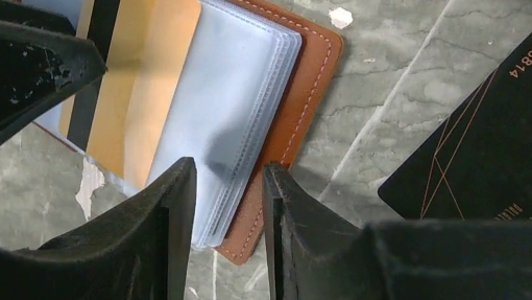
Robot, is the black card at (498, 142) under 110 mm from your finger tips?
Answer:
yes
